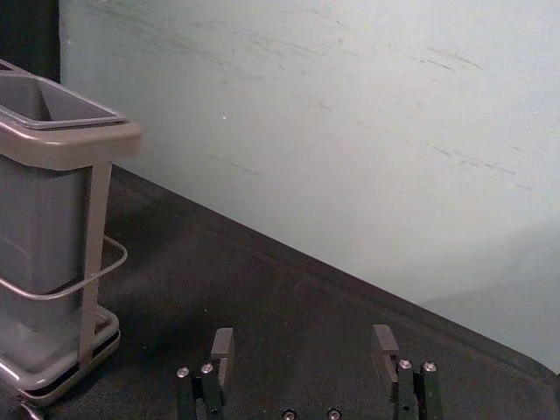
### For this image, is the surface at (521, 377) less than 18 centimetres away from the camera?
nope

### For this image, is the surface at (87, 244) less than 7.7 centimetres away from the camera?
nope

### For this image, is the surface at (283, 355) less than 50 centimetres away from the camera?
yep

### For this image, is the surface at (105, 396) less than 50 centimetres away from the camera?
yep

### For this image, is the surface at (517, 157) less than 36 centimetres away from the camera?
nope

